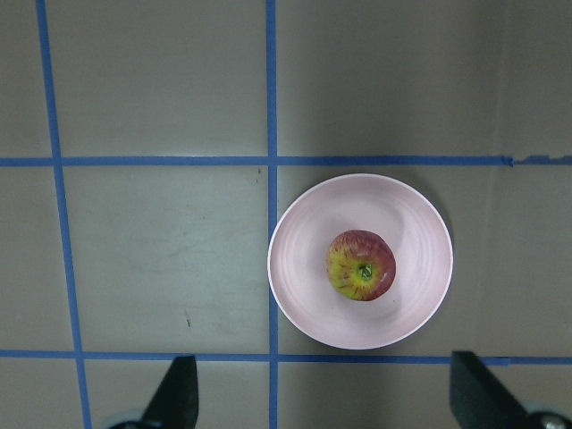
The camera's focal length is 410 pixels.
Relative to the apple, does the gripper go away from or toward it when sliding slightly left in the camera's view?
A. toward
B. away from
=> B
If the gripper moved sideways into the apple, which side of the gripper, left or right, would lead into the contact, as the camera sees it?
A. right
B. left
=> A
